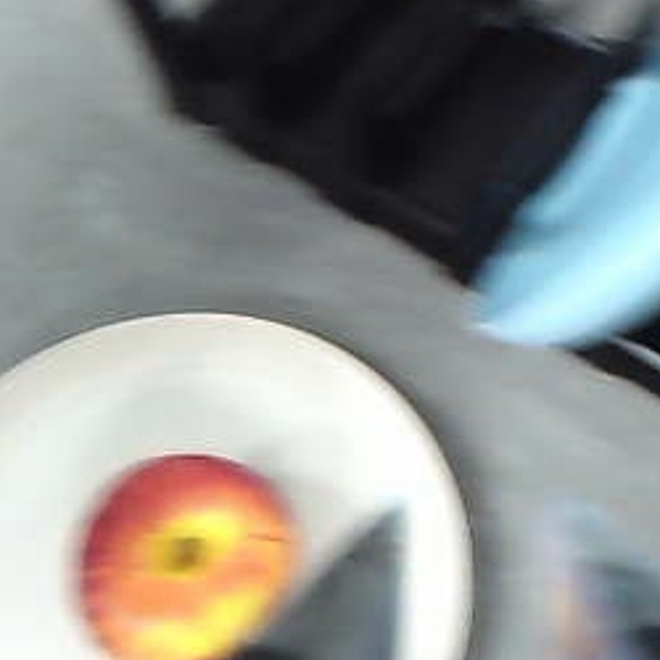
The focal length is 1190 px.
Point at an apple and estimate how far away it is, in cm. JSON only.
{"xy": [186, 566], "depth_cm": 35.7}
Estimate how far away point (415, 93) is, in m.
0.469
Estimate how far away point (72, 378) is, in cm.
43.0
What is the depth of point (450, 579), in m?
0.390
